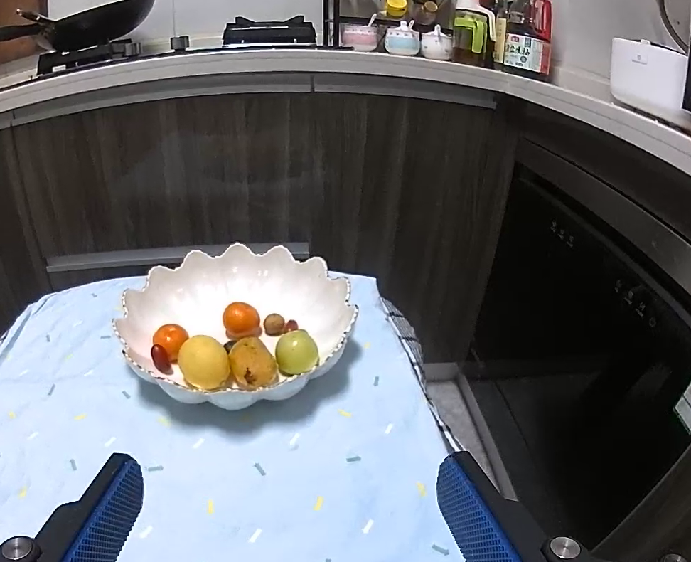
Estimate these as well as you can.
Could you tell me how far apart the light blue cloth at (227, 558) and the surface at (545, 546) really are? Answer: 31.4cm
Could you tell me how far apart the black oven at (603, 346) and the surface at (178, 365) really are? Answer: 59.5cm
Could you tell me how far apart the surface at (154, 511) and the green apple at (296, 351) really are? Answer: 22.6cm
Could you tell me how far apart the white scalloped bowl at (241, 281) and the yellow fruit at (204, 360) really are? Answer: 19.1cm
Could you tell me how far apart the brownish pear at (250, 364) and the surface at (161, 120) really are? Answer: 52.4cm
